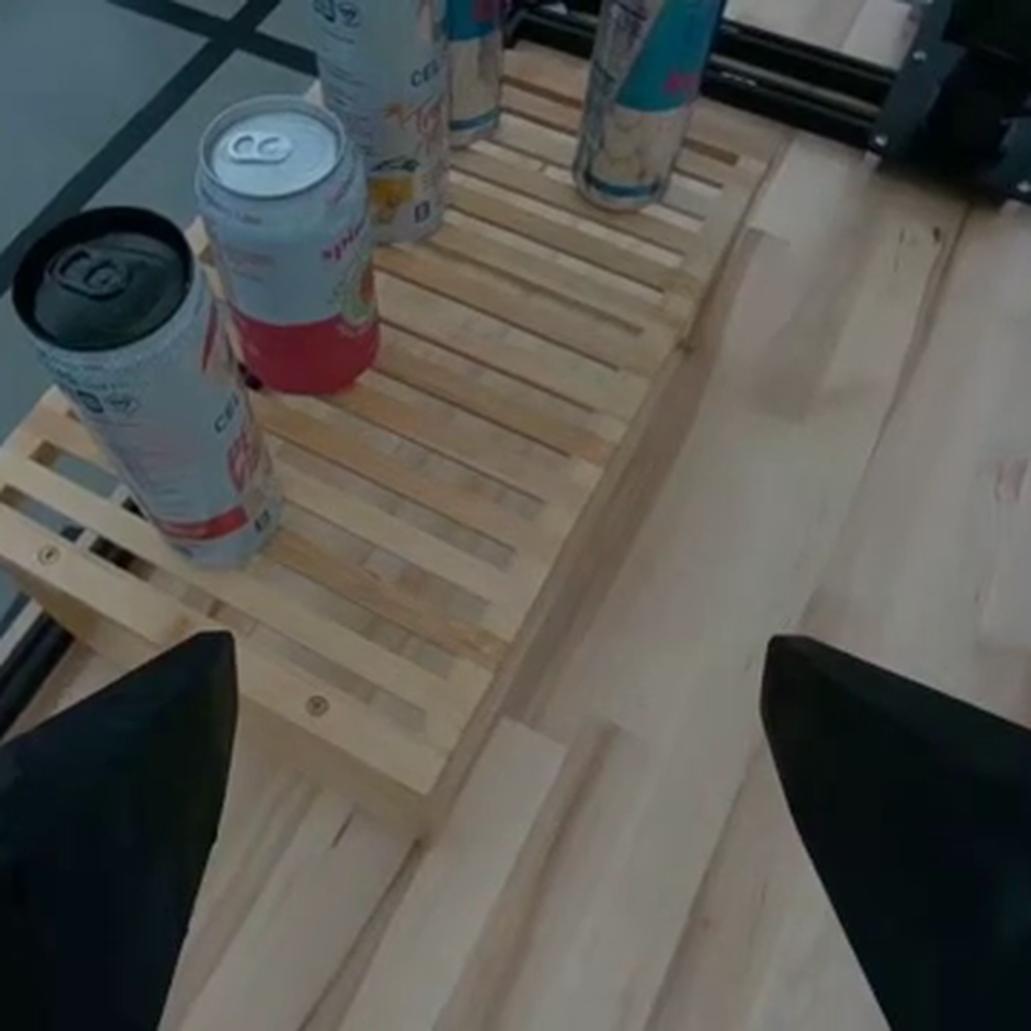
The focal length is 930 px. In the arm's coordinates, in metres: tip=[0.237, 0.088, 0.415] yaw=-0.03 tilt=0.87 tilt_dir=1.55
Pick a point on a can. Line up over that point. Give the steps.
Can: pixel (110, 296)
Spot straight below the gripper: (471, 974)
Error right in the picture ≈ -0.108 m
Error up in the picture ≈ 0.159 m
Picture right, in the arm's axes = (cos(yaw), sin(yaw)) = (cos(-0.03), sin(-0.03)) = (1.000, -0.030)
Picture up, in the arm's axes = (-sin(yaw), cos(yaw)) = (0.030, 1.000)
Move = error right · picture right + error up · picture up = -0.108 · (1.000, -0.030) + 0.159 · (0.030, 1.000) = (-0.103, 0.162) m
Goal = tip + move = (0.237, 0.088) + (-0.103, 0.162) = (0.134, 0.250) m
Distance to move = √((-0.103)² + 0.162²) = 0.192 m
Lined up before the move (within 0.02 m)? 0.192 ≥ 0.02, so no
